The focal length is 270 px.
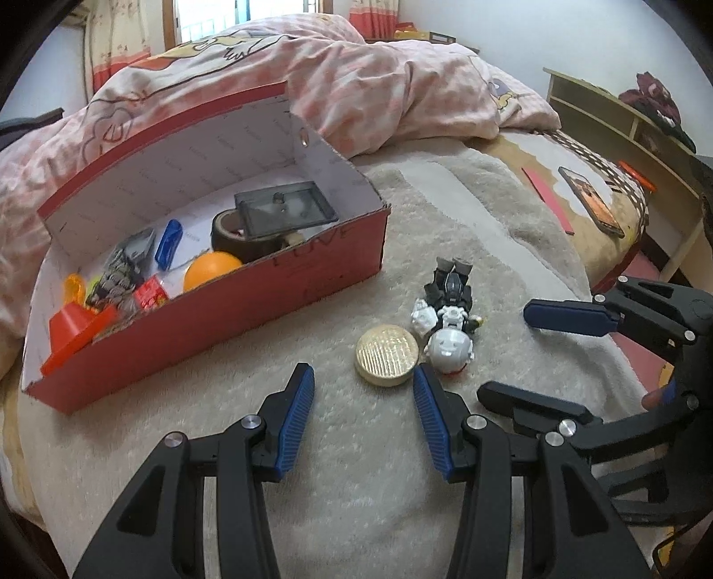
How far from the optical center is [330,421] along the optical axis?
0.384ft

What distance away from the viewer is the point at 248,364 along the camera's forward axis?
0.444 ft

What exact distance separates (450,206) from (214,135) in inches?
8.72

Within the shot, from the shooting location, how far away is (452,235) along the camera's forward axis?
0.647ft

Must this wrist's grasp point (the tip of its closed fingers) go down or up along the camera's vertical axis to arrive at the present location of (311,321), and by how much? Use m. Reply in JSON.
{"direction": "up", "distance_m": 0.022}

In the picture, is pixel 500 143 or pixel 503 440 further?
pixel 500 143

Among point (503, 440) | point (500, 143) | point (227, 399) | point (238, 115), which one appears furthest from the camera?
point (500, 143)

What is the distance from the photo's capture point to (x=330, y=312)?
0.156m

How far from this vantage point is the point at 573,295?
0.170 metres

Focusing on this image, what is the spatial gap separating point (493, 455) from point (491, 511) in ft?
0.065

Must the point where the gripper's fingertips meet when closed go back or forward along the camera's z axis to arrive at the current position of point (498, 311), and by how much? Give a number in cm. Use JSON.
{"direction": "forward", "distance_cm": 2.4}

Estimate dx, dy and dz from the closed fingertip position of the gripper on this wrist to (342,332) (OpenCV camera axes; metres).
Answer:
(-0.011, -0.016, 0.017)

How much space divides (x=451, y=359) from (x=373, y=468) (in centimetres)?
6.1

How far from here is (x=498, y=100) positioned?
1.497ft

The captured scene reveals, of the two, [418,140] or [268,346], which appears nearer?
[268,346]

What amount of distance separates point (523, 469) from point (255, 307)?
138 mm

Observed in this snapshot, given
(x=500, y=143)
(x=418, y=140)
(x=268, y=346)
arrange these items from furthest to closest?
(x=500, y=143) → (x=418, y=140) → (x=268, y=346)

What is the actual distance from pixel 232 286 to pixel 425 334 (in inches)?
3.79

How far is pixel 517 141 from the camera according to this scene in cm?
42.7

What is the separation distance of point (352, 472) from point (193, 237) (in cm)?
20.3

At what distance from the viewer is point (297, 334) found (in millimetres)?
147

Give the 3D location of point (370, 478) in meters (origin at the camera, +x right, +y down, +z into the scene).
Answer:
(0.004, 0.077, 0.100)

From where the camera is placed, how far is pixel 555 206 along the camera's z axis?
0.280m

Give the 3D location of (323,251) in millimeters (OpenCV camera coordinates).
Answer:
(-19, -23, 132)

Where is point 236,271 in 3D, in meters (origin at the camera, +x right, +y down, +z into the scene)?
(-0.056, -0.012, 0.111)

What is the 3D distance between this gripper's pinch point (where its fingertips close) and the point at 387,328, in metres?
0.024
